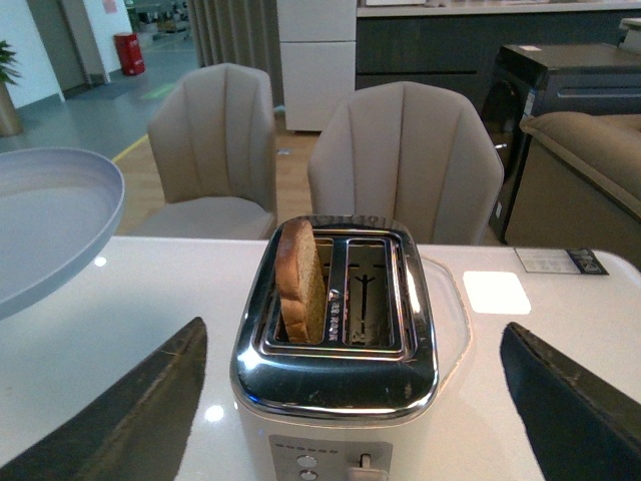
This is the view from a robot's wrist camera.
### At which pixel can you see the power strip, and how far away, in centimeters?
I can't spot any power strip.

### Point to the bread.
[298, 282]

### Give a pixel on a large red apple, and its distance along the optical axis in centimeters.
I don't see any large red apple in this image.

